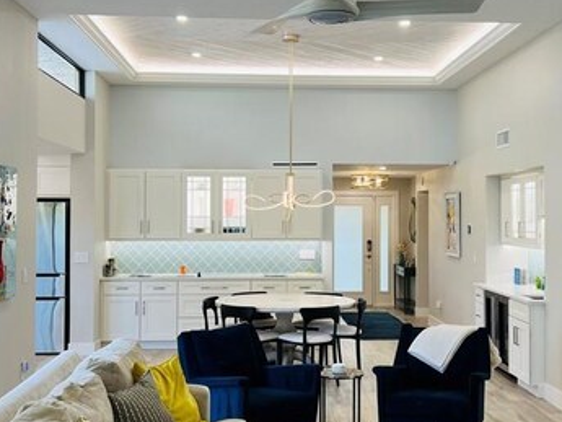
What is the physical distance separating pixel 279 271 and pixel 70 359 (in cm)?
506

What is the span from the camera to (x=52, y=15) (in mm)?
5497

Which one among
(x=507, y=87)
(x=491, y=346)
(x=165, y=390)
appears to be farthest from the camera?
(x=507, y=87)

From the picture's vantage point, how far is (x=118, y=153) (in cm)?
852

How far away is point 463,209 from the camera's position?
821cm

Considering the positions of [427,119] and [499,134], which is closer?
[499,134]

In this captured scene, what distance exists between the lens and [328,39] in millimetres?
6775

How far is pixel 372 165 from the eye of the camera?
8694 mm

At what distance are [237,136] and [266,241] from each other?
4.91 ft

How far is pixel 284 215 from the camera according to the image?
838 cm

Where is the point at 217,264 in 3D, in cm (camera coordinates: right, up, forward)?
(-86, -73, 860)

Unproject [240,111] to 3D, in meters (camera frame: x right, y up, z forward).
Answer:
(-0.55, 1.35, 8.54)

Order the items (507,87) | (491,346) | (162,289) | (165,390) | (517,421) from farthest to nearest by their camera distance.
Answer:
(162,289)
(507,87)
(517,421)
(491,346)
(165,390)

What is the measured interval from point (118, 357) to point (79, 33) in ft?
12.7

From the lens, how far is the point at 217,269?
8597 millimetres

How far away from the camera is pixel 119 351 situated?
11.8ft

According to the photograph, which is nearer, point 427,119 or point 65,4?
point 65,4

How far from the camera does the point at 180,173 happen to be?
8361 mm

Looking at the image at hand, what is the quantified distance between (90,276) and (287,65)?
363 centimetres

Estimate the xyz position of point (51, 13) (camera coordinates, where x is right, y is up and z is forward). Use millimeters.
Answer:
(-1970, 1697, 5434)

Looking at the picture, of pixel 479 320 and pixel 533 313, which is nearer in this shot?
pixel 533 313

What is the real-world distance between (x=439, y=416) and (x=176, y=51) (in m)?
5.18

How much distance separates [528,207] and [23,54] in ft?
16.7
